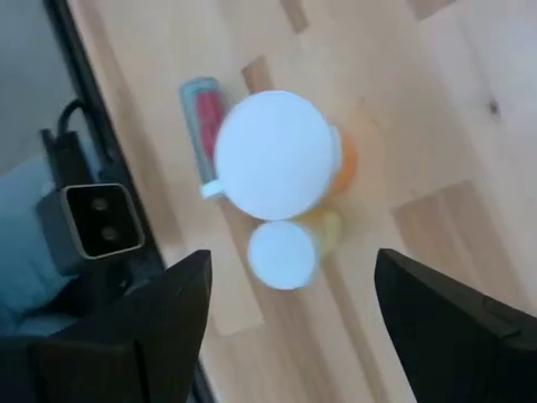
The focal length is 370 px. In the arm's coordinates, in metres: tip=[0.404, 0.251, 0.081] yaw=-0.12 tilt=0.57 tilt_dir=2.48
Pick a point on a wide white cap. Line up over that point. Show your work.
Wide white cap: at (278, 156)
Where the gripper would land: (323, 250)
Offset right in the picture ≈ -0.014 m
Offset up in the picture ≈ 0.034 m
Picture right, in the arm's axes = (cos(yaw), sin(yaw)) = (cos(-0.12), sin(-0.12)) = (0.993, -0.120)
Picture up, in the arm's axes = (-sin(yaw), cos(yaw)) = (0.120, 0.993)
Move = offset right · picture right + offset up · picture up = -0.014 · (0.993, -0.120) + 0.034 · (0.120, 0.993) = (-0.010, 0.035) m
Goal = tip + move = (0.404, 0.251) + (-0.010, 0.035) = (0.394, 0.286) m
Length of the move = √((-0.010)² + 0.035²) = 0.036 m
Lined up before moving (within 0.02 m)? 0.036 ≥ 0.02, so no
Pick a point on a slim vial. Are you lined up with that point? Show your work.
Slim vial: at (281, 256)
Where the gripper would land: (323, 250)
Offset right in the picture ≈ -0.015 m
Offset up in the picture ≈ -0.003 m
Picture right, in the arm's axes = (cos(yaw), sin(yaw)) = (cos(-0.12), sin(-0.12)) = (0.993, -0.120)
Picture up, in the arm's axes = (-sin(yaw), cos(yaw)) = (0.120, 0.993)
Move = offset right · picture right + offset up · picture up = -0.015 · (0.993, -0.120) + (-0.003) · (0.120, 0.993) = (-0.015, -0.001) m
Goal = tip + move = (0.404, 0.251) + (-0.015, -0.001) = (0.389, 0.250) m
Length of the move = √((-0.015)² + (-0.001)²) = 0.015 m
Lined up (within 0.02 m)? 0.015 < 0.02, so yes
